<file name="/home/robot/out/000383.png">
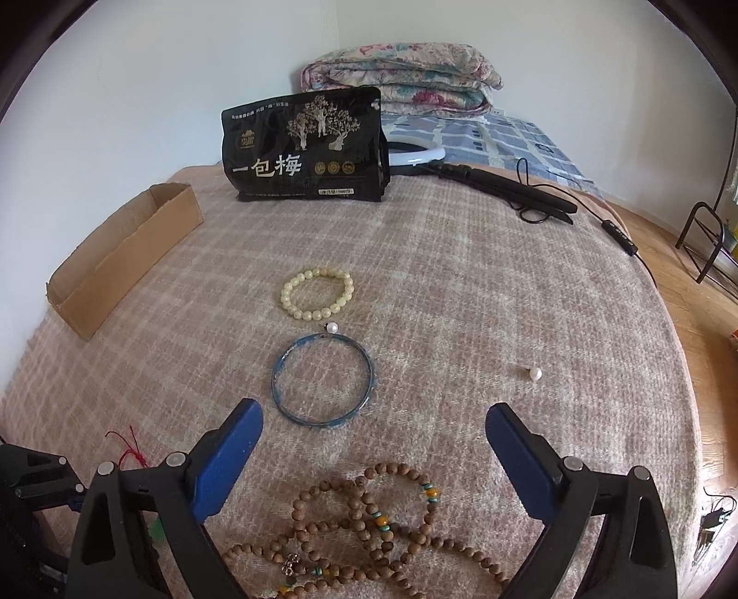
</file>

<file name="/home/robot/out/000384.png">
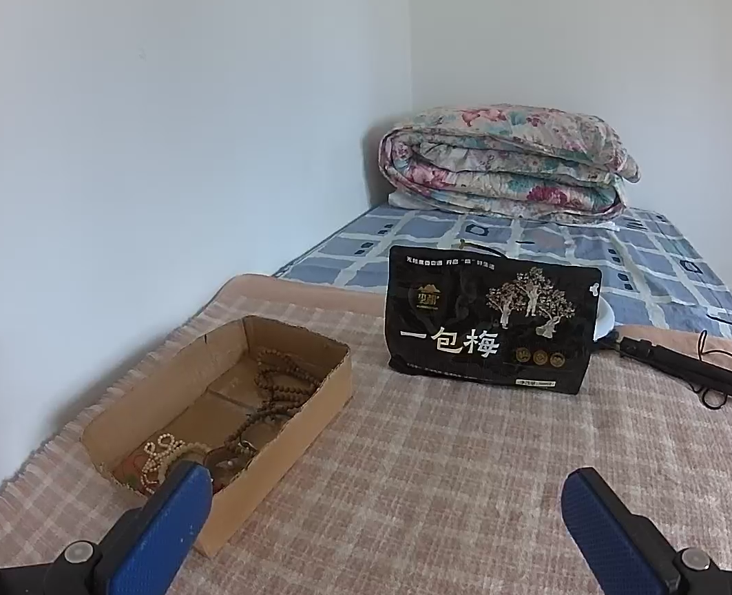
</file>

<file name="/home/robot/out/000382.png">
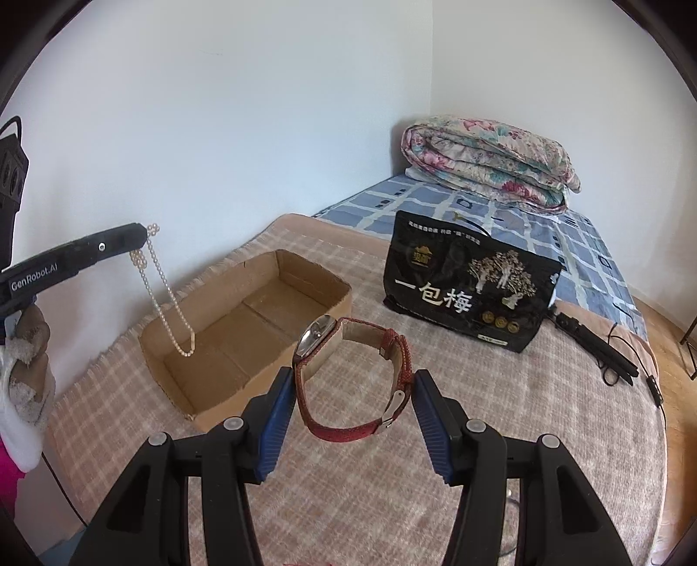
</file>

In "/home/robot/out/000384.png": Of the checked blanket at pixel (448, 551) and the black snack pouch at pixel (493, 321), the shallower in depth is the checked blanket.
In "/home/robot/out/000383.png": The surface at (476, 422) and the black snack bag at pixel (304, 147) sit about 35.4 cm from each other.
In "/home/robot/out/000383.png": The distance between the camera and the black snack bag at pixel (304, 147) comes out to 30.8 cm.
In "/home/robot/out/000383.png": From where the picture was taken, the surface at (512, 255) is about 25.8 cm away.
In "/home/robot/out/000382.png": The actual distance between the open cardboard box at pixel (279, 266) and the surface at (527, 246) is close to 66.4 cm.
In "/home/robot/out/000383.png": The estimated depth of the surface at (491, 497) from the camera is 12.6 cm.
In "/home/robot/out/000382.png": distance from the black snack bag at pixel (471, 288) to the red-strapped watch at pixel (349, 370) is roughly 19.2 cm
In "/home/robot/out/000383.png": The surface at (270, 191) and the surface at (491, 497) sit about 41.5 cm from each other.
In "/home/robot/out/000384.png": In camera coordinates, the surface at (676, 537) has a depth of 24.5 cm.
